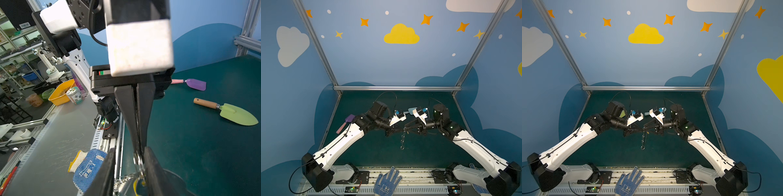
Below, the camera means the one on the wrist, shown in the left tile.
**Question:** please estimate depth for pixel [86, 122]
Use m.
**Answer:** 0.602m

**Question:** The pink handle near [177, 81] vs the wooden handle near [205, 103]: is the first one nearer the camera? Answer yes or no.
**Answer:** No

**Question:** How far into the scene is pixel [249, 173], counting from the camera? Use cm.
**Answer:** 29.7cm

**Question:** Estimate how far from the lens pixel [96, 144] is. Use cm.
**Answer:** 48.5cm

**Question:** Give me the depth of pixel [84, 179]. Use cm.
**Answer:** 38.9cm

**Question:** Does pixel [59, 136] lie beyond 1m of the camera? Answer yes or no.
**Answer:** No

